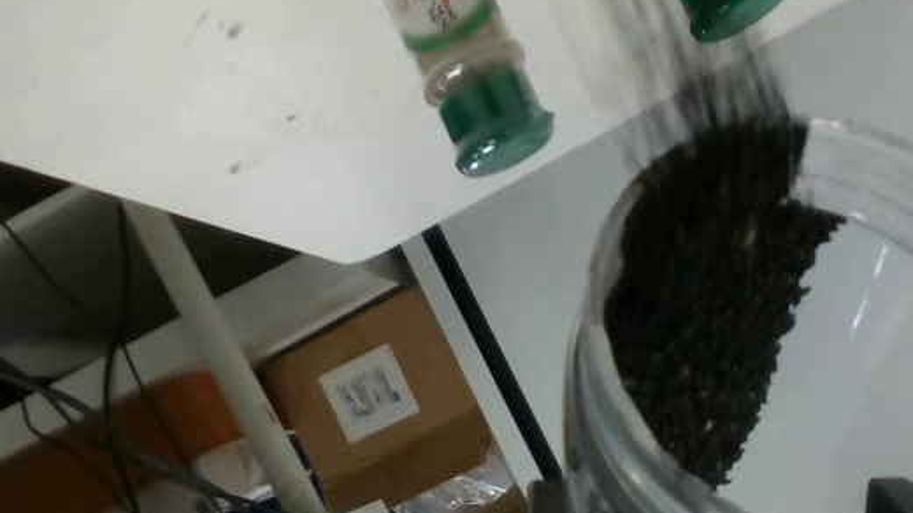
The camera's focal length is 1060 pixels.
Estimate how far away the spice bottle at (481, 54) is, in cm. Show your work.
Real span ≈ 3.3 cm
Opposite edges: (425, 80), (515, 40)
Span in the image = sqrt((515 - 425)^2 + (80 - 40)^2) = 98 px
Distance from the camera = focal length * real span / span in the image = 1060 * 3.3 / 98 = 35.7 cm
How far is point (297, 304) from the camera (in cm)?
119.5
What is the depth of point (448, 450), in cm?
131.9
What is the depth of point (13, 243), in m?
1.224
